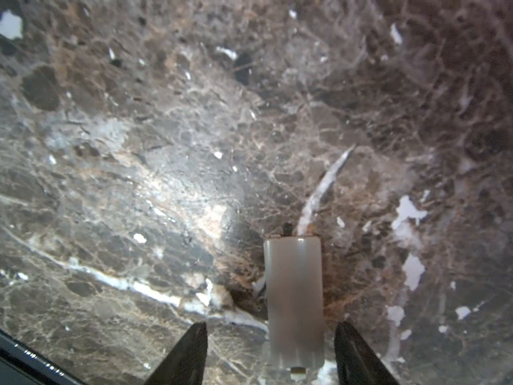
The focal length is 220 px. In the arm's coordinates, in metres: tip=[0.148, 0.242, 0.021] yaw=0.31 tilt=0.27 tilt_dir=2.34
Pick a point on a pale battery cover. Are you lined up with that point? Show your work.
Pale battery cover: pixel (293, 300)
Going straight down, the gripper lands at: (268, 324)
Gap right in the picture ≈ 0.010 m
Gap up in the picture ≈ 0.012 m
Picture right, in the arm's axes = (cos(yaw), sin(yaw)) = (cos(0.31), sin(0.31)) = (0.952, 0.305)
Picture up, in the arm's axes = (-sin(yaw), cos(yaw)) = (-0.305, 0.952)
Move = gap right × picture right + gap up × picture up = 0.010 × (0.952, 0.305) + 0.012 × (-0.305, 0.952) = (0.006, 0.014) m
Target = tip + move = (0.148, 0.242) + (0.006, 0.014) = (0.154, 0.256) m
Distance to move = √(0.006² + 0.014²) = 0.015 m
Lined up (within 0.02 m)? 0.015 < 0.02, so yes
